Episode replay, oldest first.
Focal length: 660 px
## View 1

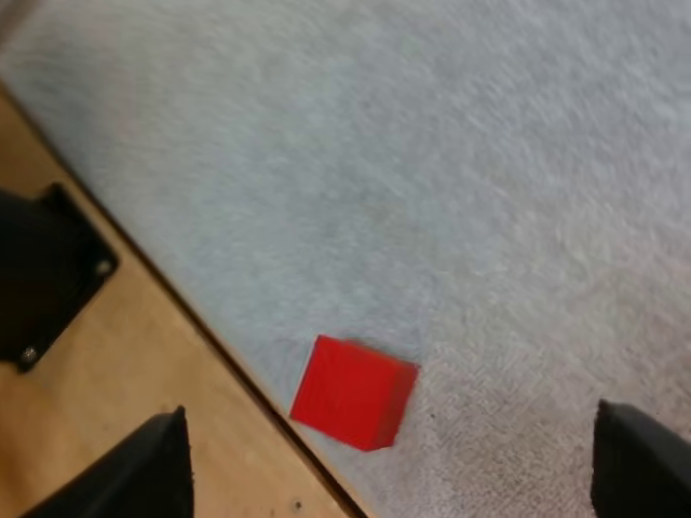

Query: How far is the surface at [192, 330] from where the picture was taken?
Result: It's roughly 0.374 metres from the lens.
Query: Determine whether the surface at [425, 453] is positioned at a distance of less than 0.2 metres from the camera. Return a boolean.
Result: false
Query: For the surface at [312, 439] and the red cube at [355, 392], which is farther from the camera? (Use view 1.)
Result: The surface at [312, 439] is further.
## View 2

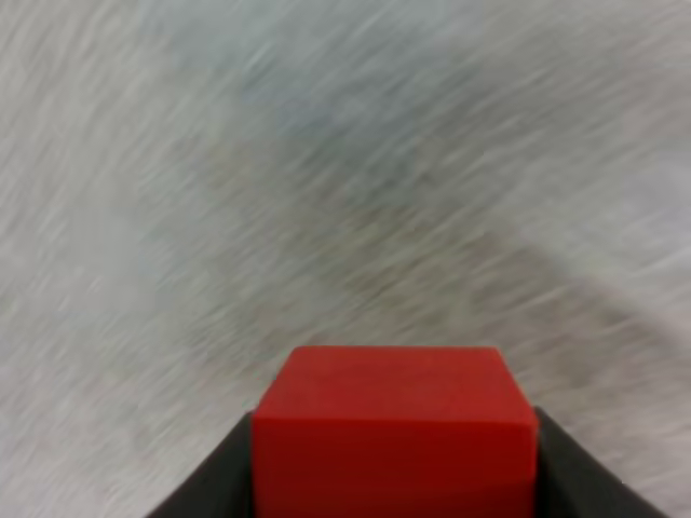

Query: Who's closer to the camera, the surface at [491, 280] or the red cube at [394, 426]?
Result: The red cube at [394, 426] is closer.
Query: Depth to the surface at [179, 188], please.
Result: Maybe 0.242 metres.
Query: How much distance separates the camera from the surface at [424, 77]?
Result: I'd say 0.239 metres.
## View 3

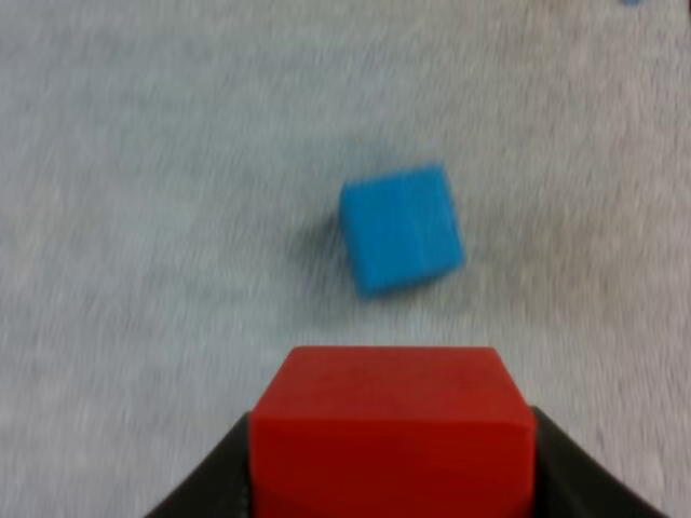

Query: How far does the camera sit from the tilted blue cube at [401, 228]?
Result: Roughly 0.248 metres.
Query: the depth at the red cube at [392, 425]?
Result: Looks like 0.087 metres.
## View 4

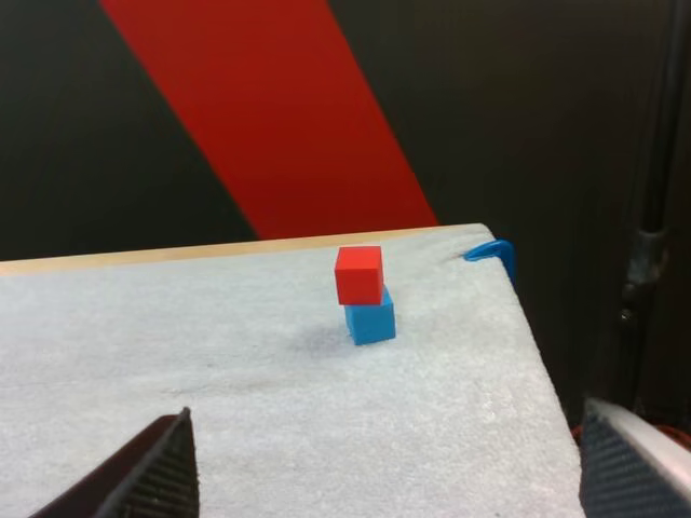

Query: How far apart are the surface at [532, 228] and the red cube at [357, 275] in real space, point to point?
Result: I'd say 0.643 metres.
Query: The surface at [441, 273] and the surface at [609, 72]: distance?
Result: Roughly 0.501 metres in a straight line.
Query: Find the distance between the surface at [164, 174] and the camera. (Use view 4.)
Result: Somewhere near 1.069 metres.
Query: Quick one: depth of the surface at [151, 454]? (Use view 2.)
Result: 0.247 metres.
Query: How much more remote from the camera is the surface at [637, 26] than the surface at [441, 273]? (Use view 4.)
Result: The gap is 0.247 metres.
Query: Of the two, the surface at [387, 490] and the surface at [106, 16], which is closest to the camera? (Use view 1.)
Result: The surface at [387, 490] is closer to the camera.
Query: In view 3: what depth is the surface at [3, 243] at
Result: About 0.276 metres.
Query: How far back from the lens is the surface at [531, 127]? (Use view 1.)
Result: 0.320 metres or so.
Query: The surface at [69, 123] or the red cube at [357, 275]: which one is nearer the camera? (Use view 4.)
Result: the red cube at [357, 275]
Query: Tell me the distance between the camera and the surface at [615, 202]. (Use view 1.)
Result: I'd say 0.299 metres.
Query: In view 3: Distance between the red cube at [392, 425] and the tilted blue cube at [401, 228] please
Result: Approximately 0.166 metres.
